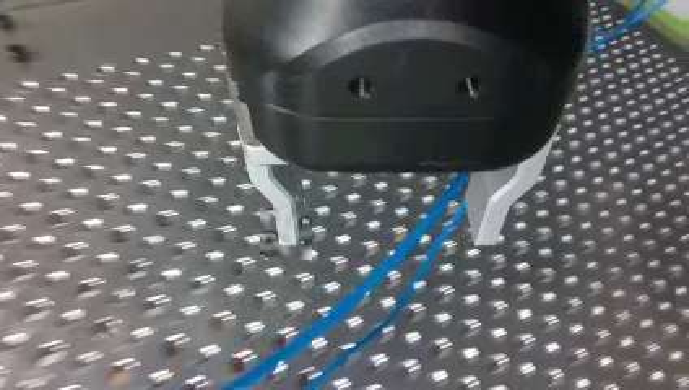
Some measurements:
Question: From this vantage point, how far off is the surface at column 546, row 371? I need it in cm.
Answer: That's 23.5 centimetres.

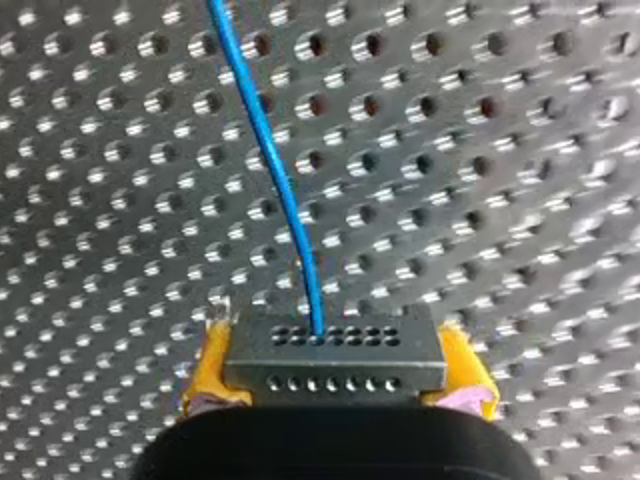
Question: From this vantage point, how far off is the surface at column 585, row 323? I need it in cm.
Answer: That's 22.4 centimetres.

